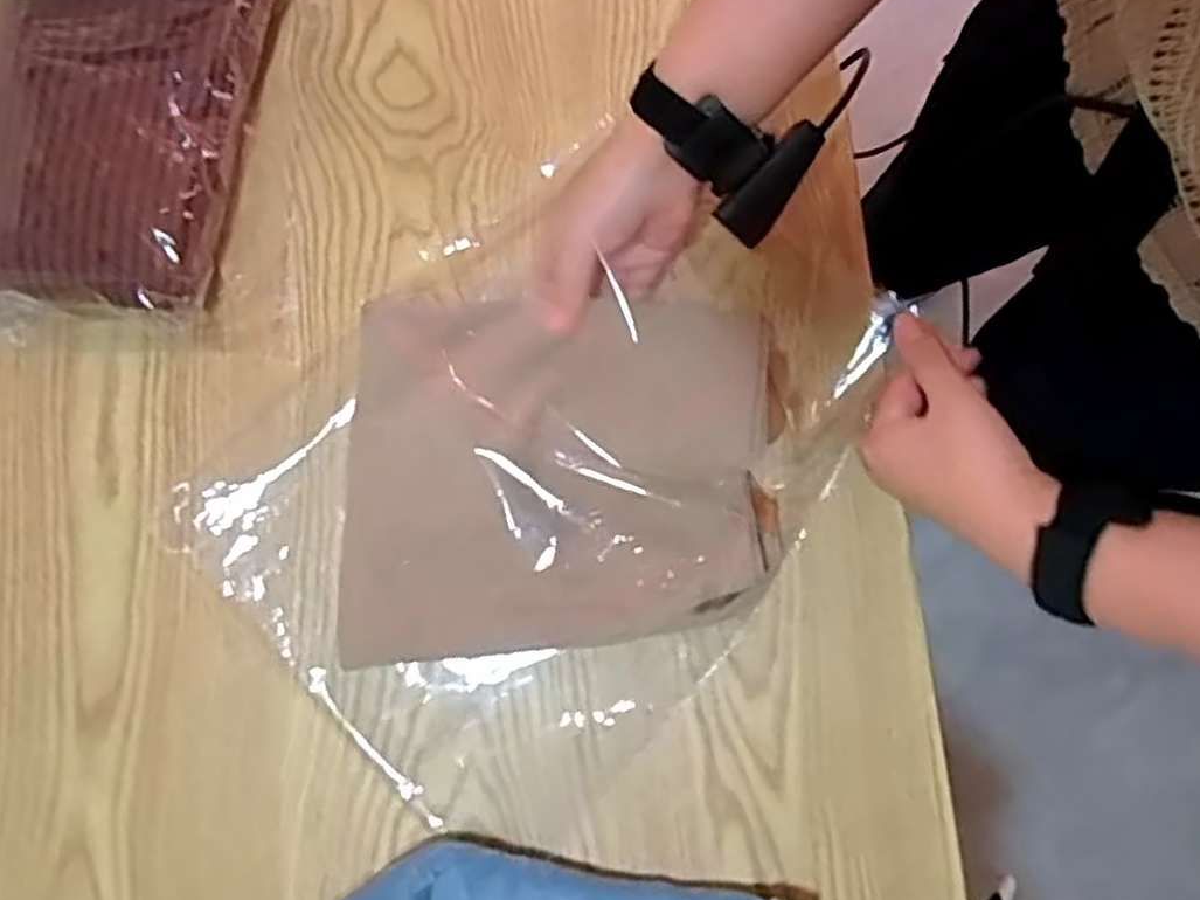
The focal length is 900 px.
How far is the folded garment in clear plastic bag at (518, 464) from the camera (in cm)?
50.0
